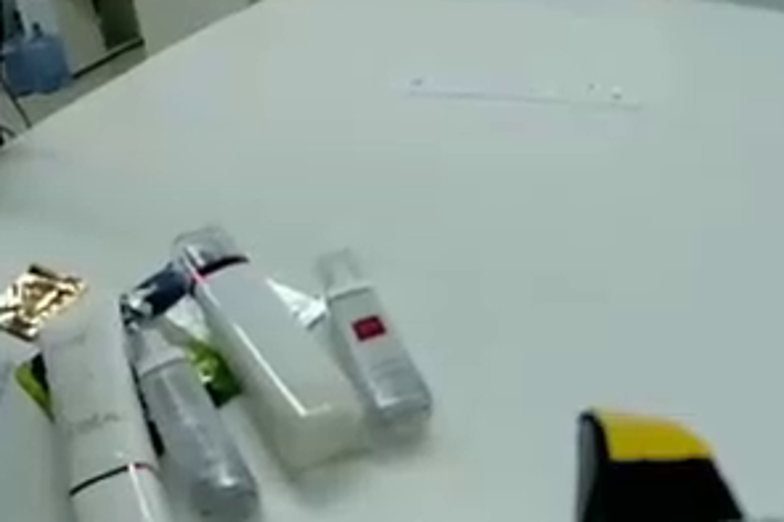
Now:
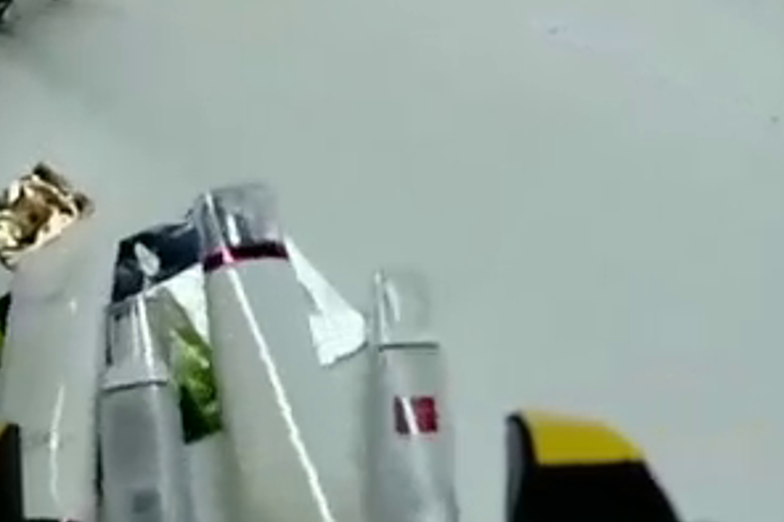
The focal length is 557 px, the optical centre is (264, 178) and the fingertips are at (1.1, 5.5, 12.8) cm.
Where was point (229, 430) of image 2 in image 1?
[245, 389]
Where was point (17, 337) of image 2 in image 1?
[57, 369]
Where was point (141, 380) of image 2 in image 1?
[165, 362]
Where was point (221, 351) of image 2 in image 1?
[220, 340]
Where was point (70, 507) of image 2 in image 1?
[133, 456]
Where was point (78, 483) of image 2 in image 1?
[135, 439]
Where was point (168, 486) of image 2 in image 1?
[207, 417]
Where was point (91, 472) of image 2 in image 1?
[144, 428]
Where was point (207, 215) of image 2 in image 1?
[182, 259]
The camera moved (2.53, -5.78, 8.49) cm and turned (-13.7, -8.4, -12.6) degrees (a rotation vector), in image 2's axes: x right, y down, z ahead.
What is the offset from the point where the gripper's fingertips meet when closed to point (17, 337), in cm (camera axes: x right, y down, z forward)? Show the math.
Match in image 1: (57, 369)
Lens distortion: large, but it mostly cancels out here
Without the rotation = (57, 369) rotated by (13.7, 8.4, 12.6) degrees = (133, 188)
Parallax in y = 188 - 337 = -149 px
Pixels from centre = 188 - 178 = 10 px
Depth = (focal length · move down - pixels from centre · move ahead) / parallax = (557 · (-5.78) - 10 · 8.49) / (-149) = (-3219.46 - 84.9) / (-149) = -3304.36 / (-149) = 22.2 cm
Right of the camera ≈ -10.9 cm
Down from the camera ≈ 7.1 cm
Offset = (right, down, depth) - fingertips = (-10.9, 7.1, 22.2) - (1.1, 5.5, 12.8) = (-12.0, 1.6, 9.4) cm
Between the fingers? no
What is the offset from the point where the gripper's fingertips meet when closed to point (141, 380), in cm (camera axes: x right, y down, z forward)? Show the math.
Match in image 1: (165, 362)
Lens distortion: small
Without the rotation = (165, 362) rotated by (13.7, 8.4, 12.6) degrees = (229, 206)
Parallax in y = 206 - 380 = -174 px
Pixels from centre = 206 - 178 = 28 px
Depth = (focal length · move down - pixels from centre · move ahead) / parallax = (557 · (-5.78) - 28 · 8.49) / (-174) = (-3219.46 - 237.72) / (-174) = -3457.18 / (-174) = 19.9 cm
Right of the camera ≈ -4.7 cm
Down from the camera ≈ 7.7 cm
Offset = (right, down, depth) - fingertips = (-4.7, 7.7, 19.9) - (1.1, 5.5, 12.8) = (-5.8, 2.2, 7.1) cm
Between the fingers? no
